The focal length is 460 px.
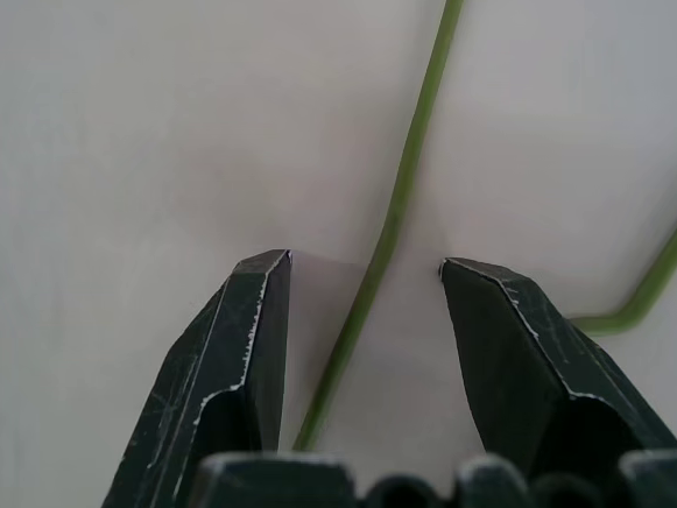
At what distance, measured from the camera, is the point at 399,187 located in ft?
0.36

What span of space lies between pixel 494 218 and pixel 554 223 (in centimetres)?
1.4

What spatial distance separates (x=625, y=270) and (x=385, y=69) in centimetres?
7.4

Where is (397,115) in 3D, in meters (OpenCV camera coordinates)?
(0.014, -0.033, 0.110)

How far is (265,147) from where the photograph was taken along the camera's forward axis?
112 mm

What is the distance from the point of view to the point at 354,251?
109 mm

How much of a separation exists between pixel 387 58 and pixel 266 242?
2.15 inches

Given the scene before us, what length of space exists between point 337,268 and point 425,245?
0.02 meters

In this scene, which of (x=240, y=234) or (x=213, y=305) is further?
(x=240, y=234)

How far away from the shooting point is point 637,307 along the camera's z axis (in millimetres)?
104

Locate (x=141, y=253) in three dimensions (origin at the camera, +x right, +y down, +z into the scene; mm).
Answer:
(-49, 0, 114)

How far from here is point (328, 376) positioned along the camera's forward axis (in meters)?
0.10

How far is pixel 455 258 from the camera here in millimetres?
104

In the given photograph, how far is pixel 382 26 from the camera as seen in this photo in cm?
11.4

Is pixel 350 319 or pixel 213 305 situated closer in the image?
pixel 213 305

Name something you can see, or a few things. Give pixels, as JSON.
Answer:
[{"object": "wire hanger", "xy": [400, 204]}]

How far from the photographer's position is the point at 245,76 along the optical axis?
0.380 ft
